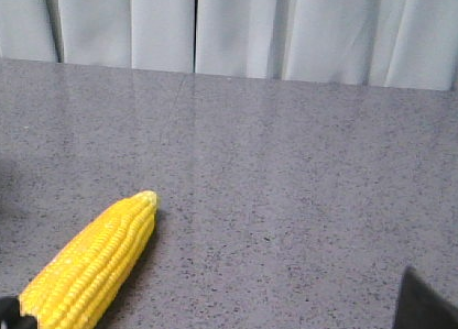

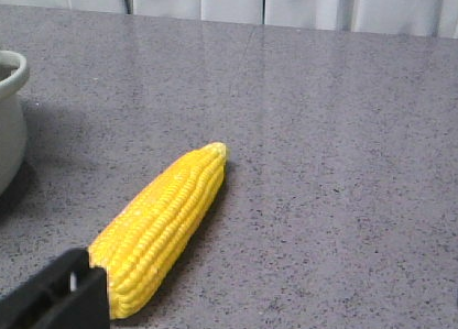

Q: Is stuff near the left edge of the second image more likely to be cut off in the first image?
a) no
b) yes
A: b
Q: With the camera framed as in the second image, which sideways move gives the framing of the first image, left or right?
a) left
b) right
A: b
